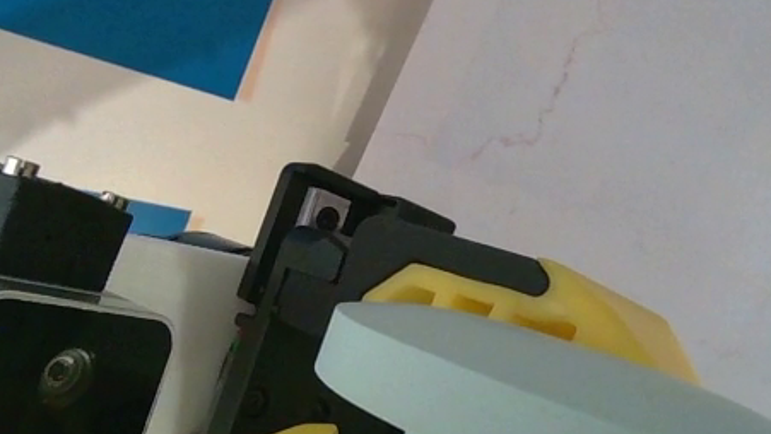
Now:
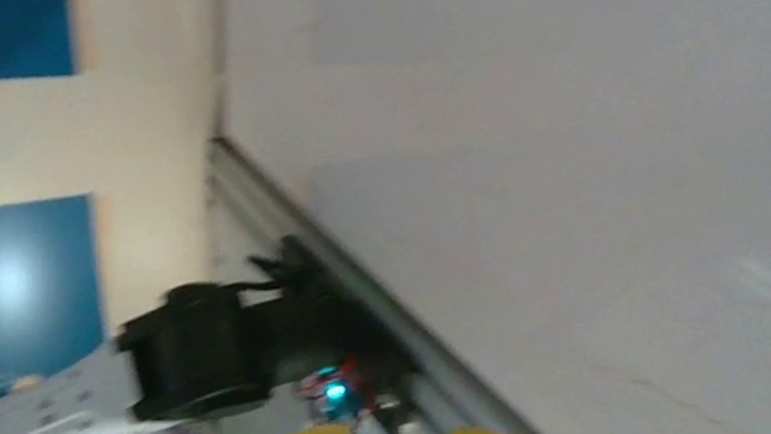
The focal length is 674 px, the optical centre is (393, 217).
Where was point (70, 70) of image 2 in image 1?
[230, 94]
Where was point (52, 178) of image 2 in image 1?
[162, 185]
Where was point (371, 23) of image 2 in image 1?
[598, 166]
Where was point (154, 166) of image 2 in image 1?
[252, 206]
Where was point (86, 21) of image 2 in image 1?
[261, 56]
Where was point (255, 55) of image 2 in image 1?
[415, 144]
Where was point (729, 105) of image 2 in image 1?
out of view
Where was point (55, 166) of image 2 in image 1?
[170, 175]
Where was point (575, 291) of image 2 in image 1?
out of view
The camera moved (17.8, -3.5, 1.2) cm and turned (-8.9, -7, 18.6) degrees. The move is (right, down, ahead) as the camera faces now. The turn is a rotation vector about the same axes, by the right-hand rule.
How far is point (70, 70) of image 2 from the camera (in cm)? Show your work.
Same point in image 1: (230, 94)
Lens distortion: small
Without the rotation = (230, 94) rotated by (8.9, 7, -18.6) degrees = (262, 35)
Shift in x = 262 − 70 = 192 px
Pixels from centre = 262 − 393 = -131 px
Depth = (focal length × move right − pixels from centre × move ahead) / shift = (674 × 17.8 − (-131) × 1.2) / 192 = (11997.2 − (-157.2)) / 192 = 12154.4 / 192 = 63.3 cm
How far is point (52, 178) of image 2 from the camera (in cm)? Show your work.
Same point in image 1: (162, 185)
Lens distortion: small
Without the rotation = (162, 185) rotated by (8.9, 7, -18.6) degrees = (233, 144)
Shift in x = 233 − 52 = 181 px
Pixels from centre = 233 − 393 = -160 px
Depth = (focal length × move right − pixels from centre × move ahead) / shift = (674 × 17.8 − (-160) × 1.2) / 181 = (11997.2 − (-192)) / 181 = 12189.2 / 181 = 67.3 cm
